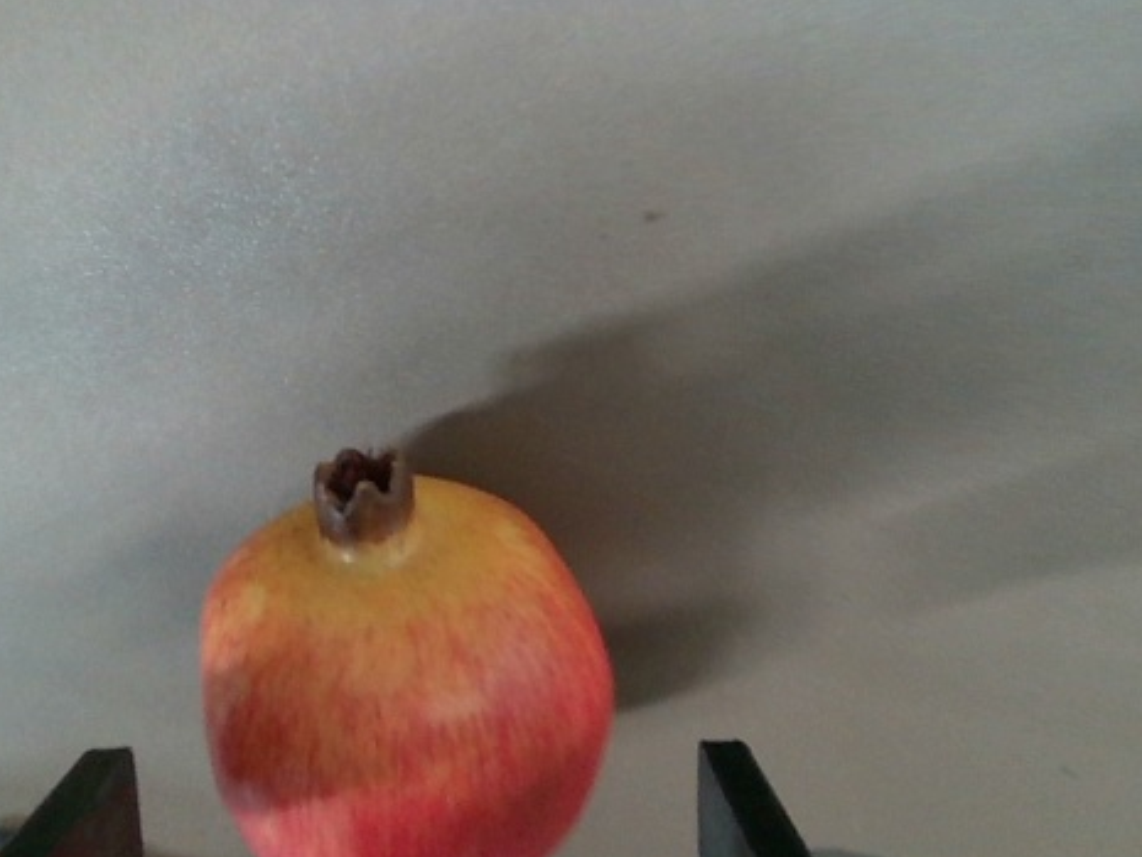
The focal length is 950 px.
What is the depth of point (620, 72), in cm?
15.7
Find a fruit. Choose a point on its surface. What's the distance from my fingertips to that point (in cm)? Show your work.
Where the fingertips would meet: pixel (419, 762), depth ≈ 16.4 cm
Fruit: pixel (401, 693), depth ≈ 14.1 cm
Ahead = object depth - fingertip depth = 14.1 - 16.4 = -2.3 cm
Right of the fingertips ≈ -0.1 cm
Down from the fingertips ≈ -1.9 cm
Distance = √(ahead² + right² + down²) = √((-2.3)² + (-0.1)² + (-1.9)²) = 3.0 cm
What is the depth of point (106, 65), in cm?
17.7
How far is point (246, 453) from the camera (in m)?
0.203
